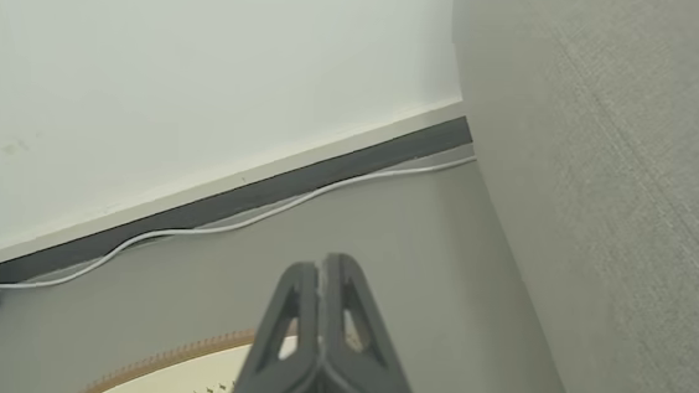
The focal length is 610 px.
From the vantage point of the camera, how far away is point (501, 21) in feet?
1.344

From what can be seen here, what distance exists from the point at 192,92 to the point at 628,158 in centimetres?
60.7

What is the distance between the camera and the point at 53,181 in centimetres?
84.3

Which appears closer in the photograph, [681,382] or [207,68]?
[681,382]

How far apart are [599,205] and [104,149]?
2.302 feet

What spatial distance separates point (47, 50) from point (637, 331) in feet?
2.312

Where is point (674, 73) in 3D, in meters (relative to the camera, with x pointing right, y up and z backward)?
(0.138, 0.052, -0.267)

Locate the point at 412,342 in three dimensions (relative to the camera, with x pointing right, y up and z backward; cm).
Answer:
(6.5, -15.6, -64.5)

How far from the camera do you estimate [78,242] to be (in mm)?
914

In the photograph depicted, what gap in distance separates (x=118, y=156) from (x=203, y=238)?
0.169 m

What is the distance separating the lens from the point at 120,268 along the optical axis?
89.7 centimetres

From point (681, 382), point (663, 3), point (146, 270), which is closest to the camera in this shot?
point (681, 382)

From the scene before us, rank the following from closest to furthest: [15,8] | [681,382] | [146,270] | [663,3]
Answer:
[681,382], [663,3], [15,8], [146,270]

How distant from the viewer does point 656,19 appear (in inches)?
11.55

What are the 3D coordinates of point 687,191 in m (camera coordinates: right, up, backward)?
(0.126, 0.002, -0.234)

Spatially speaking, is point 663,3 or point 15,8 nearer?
point 663,3

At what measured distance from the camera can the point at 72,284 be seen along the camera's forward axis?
0.909 m

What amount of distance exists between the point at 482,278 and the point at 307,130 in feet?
1.016

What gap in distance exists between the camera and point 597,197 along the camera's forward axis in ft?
0.908

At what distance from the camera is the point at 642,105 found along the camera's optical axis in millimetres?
270

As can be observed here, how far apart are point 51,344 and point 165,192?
10.55 inches

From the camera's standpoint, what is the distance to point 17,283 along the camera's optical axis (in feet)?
3.118
